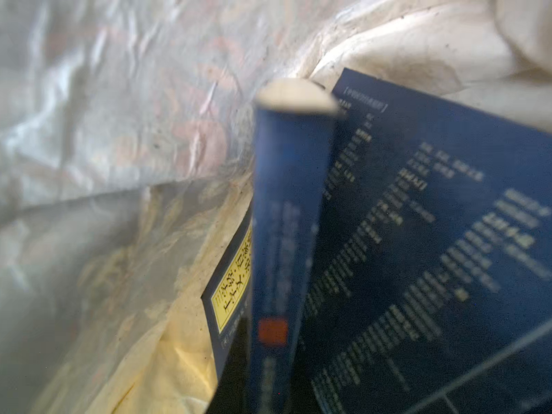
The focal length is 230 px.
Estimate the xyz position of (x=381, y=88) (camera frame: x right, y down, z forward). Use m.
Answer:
(0.044, -0.047, 0.099)

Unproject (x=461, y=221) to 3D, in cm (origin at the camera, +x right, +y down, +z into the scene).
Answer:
(5.8, 0.4, 7.6)

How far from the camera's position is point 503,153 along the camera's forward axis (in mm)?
69

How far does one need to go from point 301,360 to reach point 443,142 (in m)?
0.083

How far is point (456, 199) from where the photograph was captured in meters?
0.078

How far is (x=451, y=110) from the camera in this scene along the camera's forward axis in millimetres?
81

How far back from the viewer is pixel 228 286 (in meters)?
0.157

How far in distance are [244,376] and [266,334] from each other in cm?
1.6

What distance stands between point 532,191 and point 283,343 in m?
0.075

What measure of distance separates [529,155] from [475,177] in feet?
0.040

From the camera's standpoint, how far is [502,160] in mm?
69

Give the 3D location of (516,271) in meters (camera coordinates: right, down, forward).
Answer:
(0.064, 0.016, 0.065)

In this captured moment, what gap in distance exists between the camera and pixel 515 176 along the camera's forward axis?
6.7 cm

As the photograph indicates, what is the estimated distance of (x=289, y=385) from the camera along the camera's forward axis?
6.4cm

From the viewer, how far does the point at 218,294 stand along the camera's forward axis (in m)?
0.162

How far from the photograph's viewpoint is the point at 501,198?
6.9cm

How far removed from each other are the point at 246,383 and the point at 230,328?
0.295ft

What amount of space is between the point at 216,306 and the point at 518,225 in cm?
15.5
